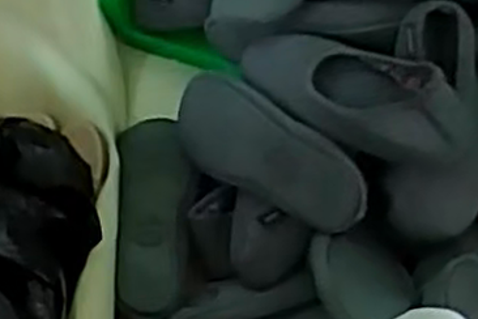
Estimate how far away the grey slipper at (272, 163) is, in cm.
88.0
